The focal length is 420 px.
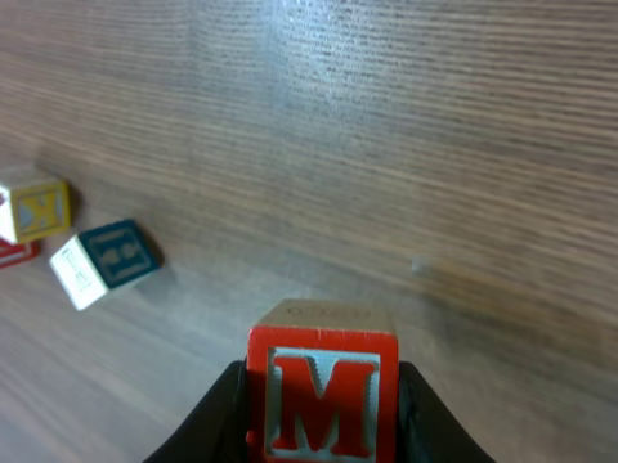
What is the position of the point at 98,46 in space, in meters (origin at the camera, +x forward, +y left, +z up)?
(0.185, 0.092, 0.081)

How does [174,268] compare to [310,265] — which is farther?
[174,268]

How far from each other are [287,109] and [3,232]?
0.170 m

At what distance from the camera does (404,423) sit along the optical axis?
0.078 m

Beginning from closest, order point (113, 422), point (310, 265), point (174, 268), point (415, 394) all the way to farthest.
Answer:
point (415, 394) → point (310, 265) → point (174, 268) → point (113, 422)

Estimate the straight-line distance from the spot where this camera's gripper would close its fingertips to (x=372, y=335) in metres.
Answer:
0.023

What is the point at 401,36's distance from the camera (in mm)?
123

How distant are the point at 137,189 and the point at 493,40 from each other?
0.163 meters

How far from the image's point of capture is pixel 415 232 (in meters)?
0.140

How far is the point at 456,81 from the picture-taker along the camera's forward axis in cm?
11.9

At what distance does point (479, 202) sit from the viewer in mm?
126

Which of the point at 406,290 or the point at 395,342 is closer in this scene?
the point at 395,342

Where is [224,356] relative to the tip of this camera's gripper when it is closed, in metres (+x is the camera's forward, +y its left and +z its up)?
(0.114, 0.045, -0.028)

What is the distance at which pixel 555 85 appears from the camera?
0.107m

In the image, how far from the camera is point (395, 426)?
0.265ft

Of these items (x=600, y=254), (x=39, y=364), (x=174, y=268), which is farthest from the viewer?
(x=39, y=364)

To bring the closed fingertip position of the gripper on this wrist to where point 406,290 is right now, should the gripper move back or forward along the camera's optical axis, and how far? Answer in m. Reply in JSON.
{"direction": "forward", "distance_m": 0.053}

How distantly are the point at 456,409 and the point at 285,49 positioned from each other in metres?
0.144

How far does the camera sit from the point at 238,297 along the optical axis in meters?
0.191

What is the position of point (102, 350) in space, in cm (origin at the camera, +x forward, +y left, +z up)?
(26.6, 12.9, -7.5)

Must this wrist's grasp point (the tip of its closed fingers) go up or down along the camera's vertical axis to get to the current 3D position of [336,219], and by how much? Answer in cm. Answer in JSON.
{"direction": "up", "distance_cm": 3.9}

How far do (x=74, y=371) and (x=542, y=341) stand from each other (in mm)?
295

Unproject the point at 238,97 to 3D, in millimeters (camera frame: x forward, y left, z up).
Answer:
(158, 26, 51)

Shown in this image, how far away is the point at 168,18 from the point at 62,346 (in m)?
0.235

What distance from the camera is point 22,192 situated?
0.691 ft

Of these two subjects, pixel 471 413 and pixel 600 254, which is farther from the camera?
pixel 471 413

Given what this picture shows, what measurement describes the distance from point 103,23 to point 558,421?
0.764 ft
